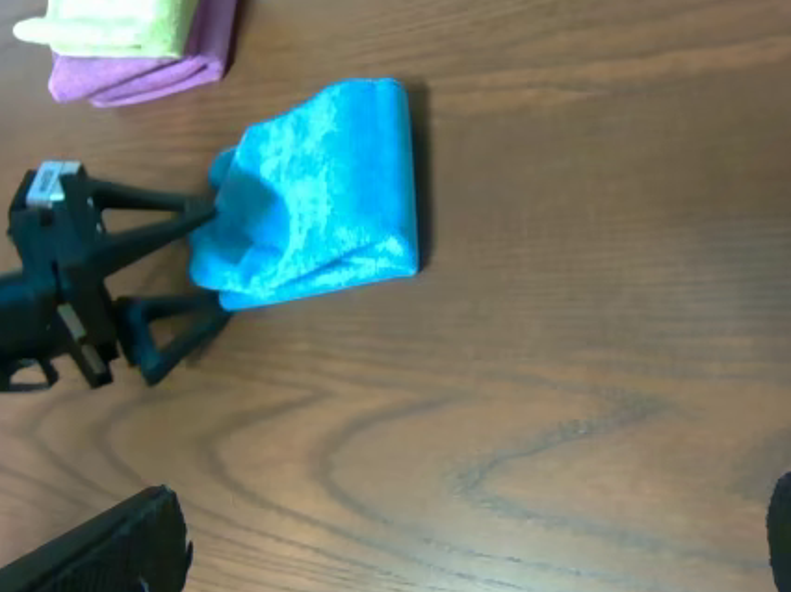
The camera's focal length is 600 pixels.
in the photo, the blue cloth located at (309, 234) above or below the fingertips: Above.
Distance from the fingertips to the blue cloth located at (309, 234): 295 millimetres.
